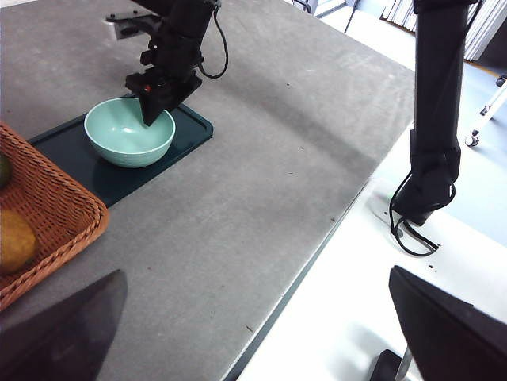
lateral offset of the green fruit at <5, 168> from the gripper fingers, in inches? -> 12.1 inches to the left
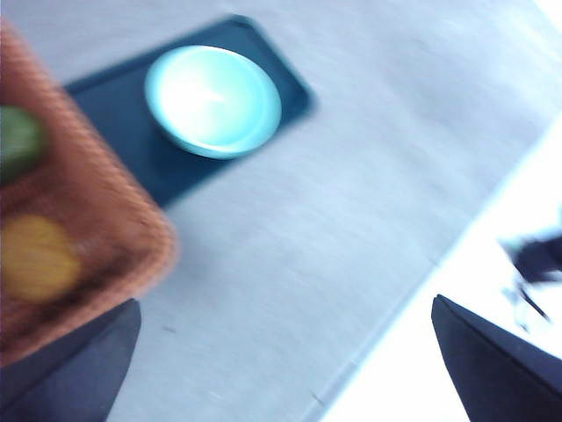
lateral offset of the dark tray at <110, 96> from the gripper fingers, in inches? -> 7.5 inches to the left
